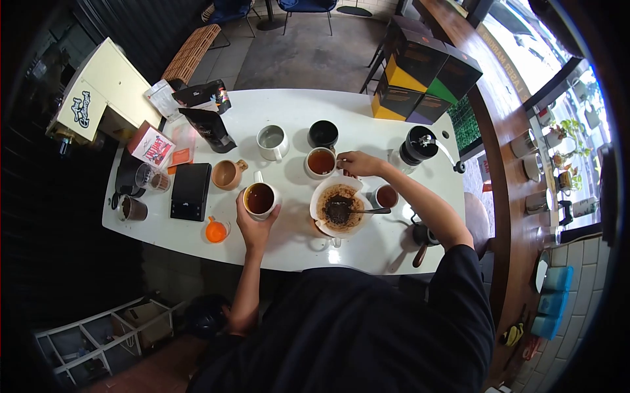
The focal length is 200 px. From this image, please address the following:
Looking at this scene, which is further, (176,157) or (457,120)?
(457,120)

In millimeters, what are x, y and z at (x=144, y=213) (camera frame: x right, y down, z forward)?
(-587, 64, 544)

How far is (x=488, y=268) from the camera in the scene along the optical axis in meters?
0.825

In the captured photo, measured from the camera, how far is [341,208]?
41.4cm

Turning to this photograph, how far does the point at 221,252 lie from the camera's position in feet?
1.752

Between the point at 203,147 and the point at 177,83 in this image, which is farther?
the point at 177,83

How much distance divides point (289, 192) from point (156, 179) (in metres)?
0.454

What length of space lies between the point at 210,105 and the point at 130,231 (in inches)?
22.66

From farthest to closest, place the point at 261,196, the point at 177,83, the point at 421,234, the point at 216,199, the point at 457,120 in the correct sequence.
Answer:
the point at 177,83
the point at 457,120
the point at 216,199
the point at 421,234
the point at 261,196

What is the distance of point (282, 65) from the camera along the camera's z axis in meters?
1.862

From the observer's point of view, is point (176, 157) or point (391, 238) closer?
point (391, 238)

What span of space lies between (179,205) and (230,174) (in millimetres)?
203

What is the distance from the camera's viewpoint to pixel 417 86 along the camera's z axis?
43.5 centimetres

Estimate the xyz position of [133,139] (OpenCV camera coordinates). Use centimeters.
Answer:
(-59.5, -19.4, 47.4)

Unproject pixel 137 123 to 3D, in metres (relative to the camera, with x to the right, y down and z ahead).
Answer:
(-0.594, -0.255, 0.480)

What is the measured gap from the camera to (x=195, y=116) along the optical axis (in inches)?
17.37

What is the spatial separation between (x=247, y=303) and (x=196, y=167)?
16.82 inches

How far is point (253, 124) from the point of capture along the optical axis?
2.048 ft

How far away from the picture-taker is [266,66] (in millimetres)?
1858

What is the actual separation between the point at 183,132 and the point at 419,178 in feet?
2.769

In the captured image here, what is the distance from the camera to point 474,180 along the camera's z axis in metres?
1.609

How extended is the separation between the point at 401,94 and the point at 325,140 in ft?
0.873

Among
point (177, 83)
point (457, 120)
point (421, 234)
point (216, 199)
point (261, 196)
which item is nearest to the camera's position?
point (261, 196)
